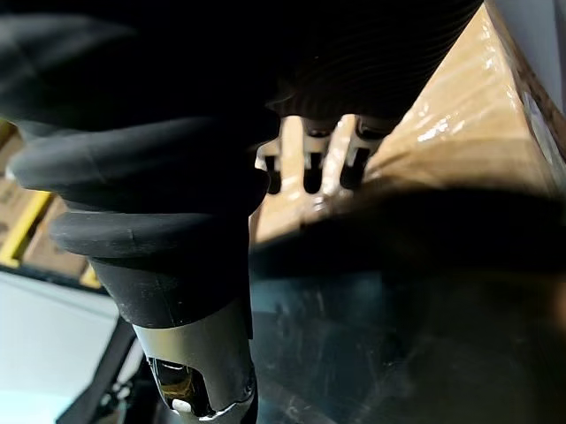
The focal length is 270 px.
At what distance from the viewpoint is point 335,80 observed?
0.08 metres

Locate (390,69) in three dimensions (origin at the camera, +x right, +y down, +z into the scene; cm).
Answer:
(3.1, -4.1, 7.2)

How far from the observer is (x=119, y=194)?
0.06 meters

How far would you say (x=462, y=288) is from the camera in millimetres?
78

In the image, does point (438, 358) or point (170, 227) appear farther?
point (438, 358)

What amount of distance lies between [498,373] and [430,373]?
0.02 metres

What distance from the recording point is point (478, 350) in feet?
0.25

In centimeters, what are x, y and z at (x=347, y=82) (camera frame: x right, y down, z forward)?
(2.1, -4.2, 8.0)

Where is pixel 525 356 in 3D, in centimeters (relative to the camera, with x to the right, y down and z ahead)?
(6.7, 3.6, 7.0)

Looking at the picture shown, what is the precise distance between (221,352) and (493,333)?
79 millimetres

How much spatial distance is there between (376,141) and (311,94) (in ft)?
0.21

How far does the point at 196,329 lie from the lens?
7.7 centimetres

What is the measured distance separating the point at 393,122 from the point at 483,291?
7.2 cm

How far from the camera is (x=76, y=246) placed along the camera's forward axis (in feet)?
0.20

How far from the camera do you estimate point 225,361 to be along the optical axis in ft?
0.29

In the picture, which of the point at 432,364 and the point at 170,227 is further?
the point at 432,364

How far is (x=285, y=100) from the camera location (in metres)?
0.08

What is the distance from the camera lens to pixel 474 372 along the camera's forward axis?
0.257ft

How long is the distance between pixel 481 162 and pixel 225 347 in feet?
0.39

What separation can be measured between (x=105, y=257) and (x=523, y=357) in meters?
0.11
